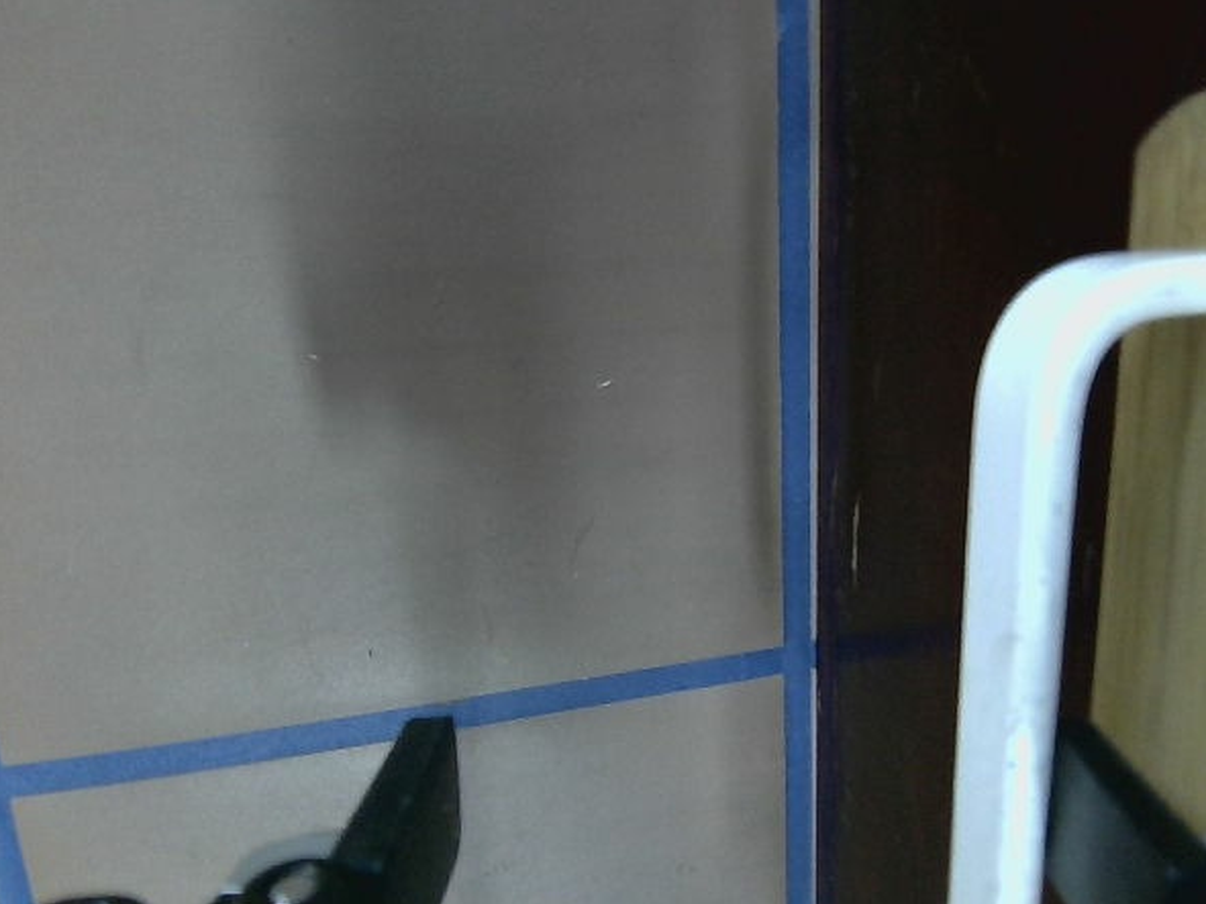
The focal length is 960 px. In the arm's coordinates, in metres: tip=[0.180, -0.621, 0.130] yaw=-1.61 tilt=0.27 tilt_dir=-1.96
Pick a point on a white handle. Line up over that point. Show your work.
White handle: pixel (1013, 619)
Spot straight below the gripper: (593, 437)
Error right in the image ~ 0.030 m
Error up in the image ~ 0.020 m (measured in the arm's xy plane; from this camera angle, the point appears below the landing spot)
Image right, in the arm's axes = (cos(yaw), sin(yaw)) = (cos(-1.61), sin(-1.61)) = (-0.039, -0.999)
Image up, in the arm's axes = (-sin(yaw), cos(yaw)) = (0.999, -0.039)
Move = error right * image right + error up * image up = 0.030 * (-0.039, -0.999) + 0.020 * (0.999, -0.039) = (0.019, -0.031) m
Target = tip + move = (0.180, -0.621) + (0.019, -0.031) = (0.199, -0.652) m
Distance to move = sqrt(0.019**2 + (-0.031)**2) = 0.036 m
Lined up before the move (within 0.02 m)? 0.036 >= 0.02, so no
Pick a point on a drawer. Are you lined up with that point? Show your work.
Drawer: pixel (909, 249)
Spot straight below the gripper: (593, 437)
Error right in the image ~ 0.078 m
Error up in the image ~ 0.055 m
Image right, in the arm's axes = (cos(yaw), sin(yaw)) = (cos(-1.61), sin(-1.61)) = (-0.039, -0.999)
Image up, in the arm's axes = (-sin(yaw), cos(yaw)) = (0.999, -0.039)
Move = error right * image right + error up * image up = 0.078 * (-0.039, -0.999) + 0.055 * (0.999, -0.039) = (0.052, -0.080) m
Target = tip + move = (0.180, -0.621) + (0.052, -0.080) = (0.232, -0.701) m
Distance to move = sqrt(0.052**2 + (-0.080)**2) = 0.095 m
Lined up (within 0.02 m)? 0.095 >= 0.02, so no
